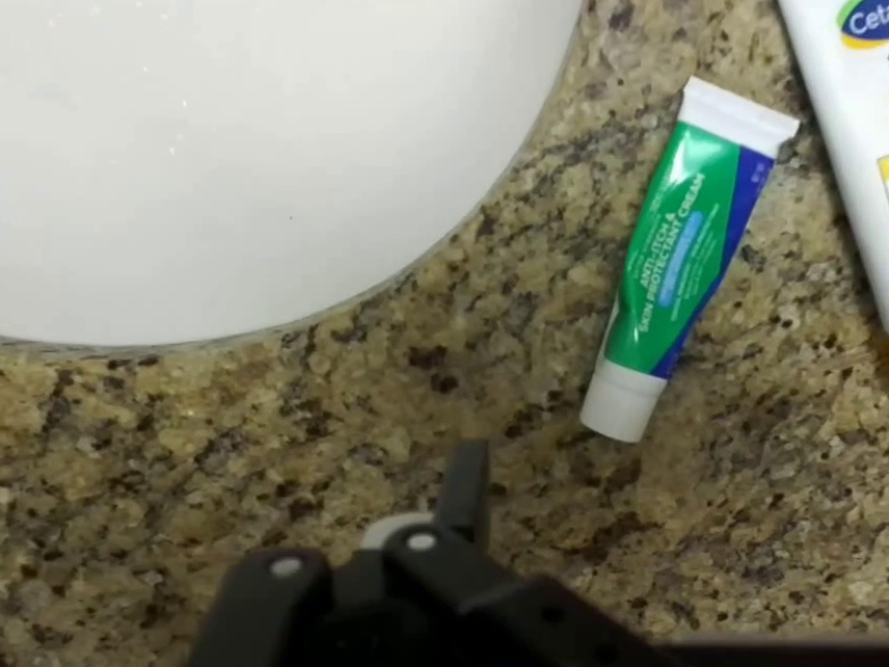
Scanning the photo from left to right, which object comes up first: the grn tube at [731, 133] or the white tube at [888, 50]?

The grn tube

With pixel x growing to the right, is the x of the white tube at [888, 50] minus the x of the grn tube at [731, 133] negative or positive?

Positive

